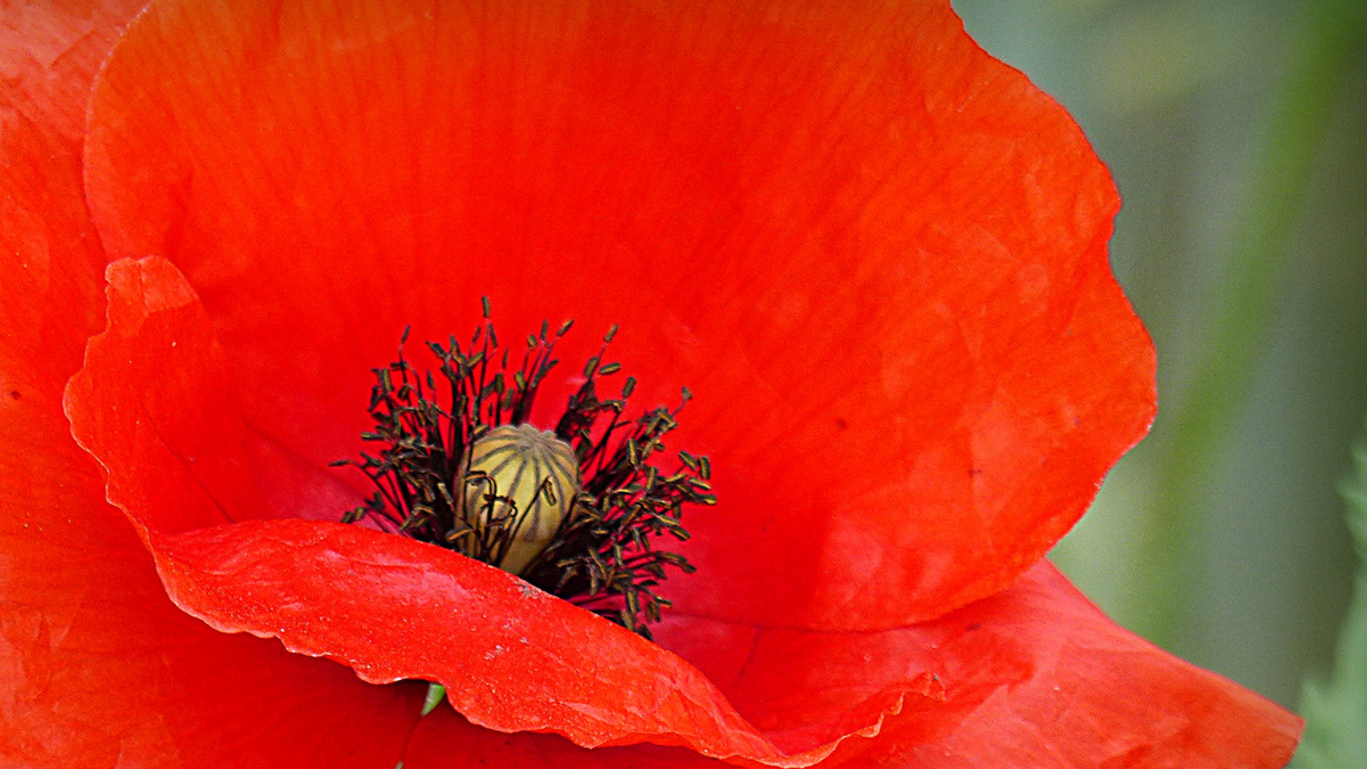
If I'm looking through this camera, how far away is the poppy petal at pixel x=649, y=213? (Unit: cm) 10.7
